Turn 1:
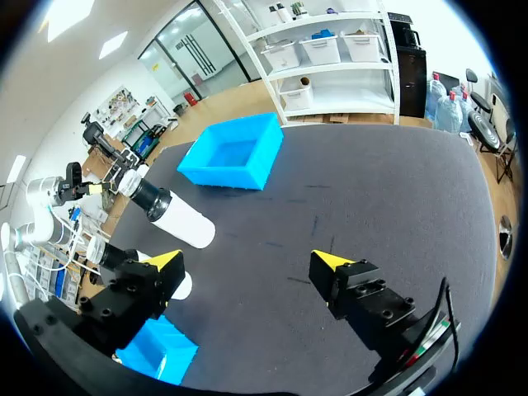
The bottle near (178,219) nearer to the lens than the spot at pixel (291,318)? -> no
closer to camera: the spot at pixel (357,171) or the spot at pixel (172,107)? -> the spot at pixel (357,171)
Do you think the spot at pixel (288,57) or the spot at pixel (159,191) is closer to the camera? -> the spot at pixel (159,191)
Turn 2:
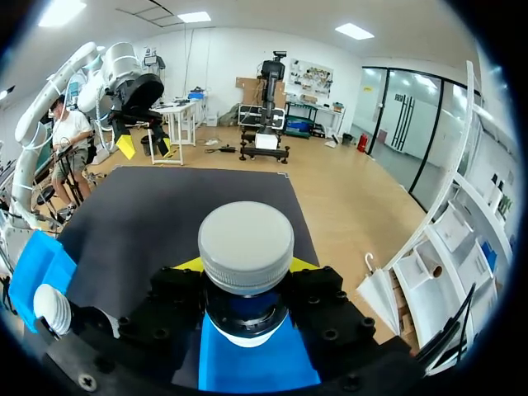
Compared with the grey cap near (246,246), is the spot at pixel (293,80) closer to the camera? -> no
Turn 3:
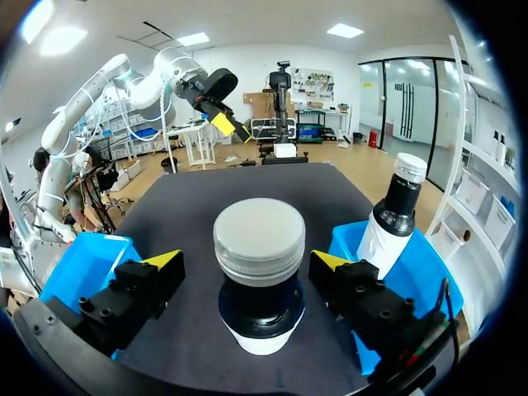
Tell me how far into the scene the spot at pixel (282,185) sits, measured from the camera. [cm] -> approx. 51.1 centimetres
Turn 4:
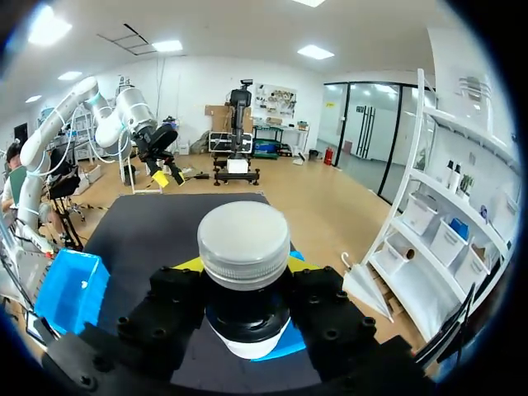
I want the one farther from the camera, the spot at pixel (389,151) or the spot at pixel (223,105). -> the spot at pixel (223,105)
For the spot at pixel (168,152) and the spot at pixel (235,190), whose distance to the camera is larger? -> the spot at pixel (235,190)
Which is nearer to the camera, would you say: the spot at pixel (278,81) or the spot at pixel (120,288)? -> the spot at pixel (120,288)
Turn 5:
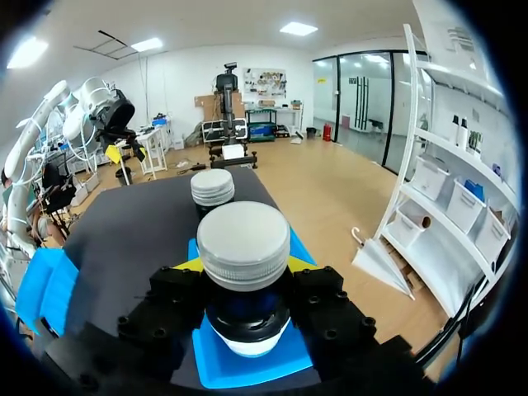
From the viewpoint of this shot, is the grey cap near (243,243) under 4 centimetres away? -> no
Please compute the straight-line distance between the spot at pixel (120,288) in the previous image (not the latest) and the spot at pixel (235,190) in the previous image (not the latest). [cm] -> approx. 221.4 centimetres
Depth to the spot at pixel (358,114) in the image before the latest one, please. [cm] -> approx. 309.9 centimetres
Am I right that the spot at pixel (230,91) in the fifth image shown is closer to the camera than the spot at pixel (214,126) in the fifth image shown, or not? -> yes
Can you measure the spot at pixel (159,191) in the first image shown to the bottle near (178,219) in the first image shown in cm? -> approx. 5.3 centimetres
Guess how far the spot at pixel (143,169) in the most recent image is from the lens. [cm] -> approx. 248.0 centimetres
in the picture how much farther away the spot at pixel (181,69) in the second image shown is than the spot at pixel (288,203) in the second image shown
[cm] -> approx. 251.1 centimetres
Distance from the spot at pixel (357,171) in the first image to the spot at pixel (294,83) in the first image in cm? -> approx. 147.9 centimetres
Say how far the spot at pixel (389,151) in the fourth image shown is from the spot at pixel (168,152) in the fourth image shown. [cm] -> approx. 352.7 centimetres
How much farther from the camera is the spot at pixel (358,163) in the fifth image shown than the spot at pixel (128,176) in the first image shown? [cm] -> 249.7 centimetres
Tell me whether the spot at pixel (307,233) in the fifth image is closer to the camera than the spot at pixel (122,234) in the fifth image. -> no
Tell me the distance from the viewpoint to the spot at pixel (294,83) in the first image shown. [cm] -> approx. 136.5 centimetres
